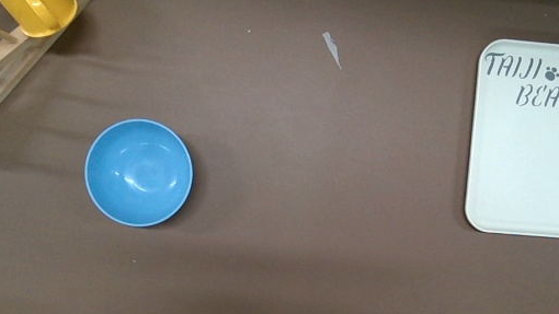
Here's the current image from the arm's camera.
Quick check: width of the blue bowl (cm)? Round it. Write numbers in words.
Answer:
Thirteen centimetres.
